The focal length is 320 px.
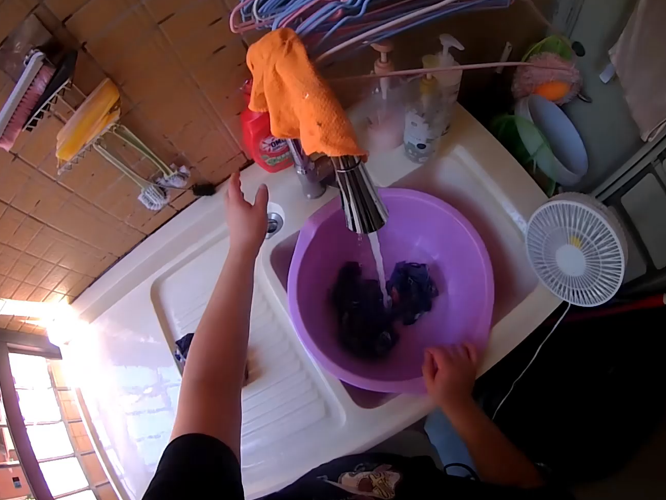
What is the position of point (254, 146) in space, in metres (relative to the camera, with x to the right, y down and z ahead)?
(-0.145, -0.194, 0.557)

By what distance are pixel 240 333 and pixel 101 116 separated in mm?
355

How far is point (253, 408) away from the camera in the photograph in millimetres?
566

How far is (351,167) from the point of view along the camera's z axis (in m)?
0.312

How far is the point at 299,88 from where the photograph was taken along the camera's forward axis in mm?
255

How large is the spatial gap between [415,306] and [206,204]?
20.91 inches

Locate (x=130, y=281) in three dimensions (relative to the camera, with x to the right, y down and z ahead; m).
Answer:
(-0.485, 0.074, 0.642)

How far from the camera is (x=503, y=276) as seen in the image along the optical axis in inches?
25.39

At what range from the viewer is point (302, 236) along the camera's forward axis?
0.629m

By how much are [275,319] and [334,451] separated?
29.2 cm

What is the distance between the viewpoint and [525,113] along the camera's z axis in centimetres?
64.0

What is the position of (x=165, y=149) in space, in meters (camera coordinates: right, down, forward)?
(-0.304, -0.186, 0.498)

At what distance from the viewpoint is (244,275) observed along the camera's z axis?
45.1 cm

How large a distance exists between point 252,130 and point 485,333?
1.914ft

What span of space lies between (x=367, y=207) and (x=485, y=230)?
42.4cm

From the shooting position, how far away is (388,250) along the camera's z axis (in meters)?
0.778

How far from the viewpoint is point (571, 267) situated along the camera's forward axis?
44.2 cm

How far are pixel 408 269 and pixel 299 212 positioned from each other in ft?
0.924
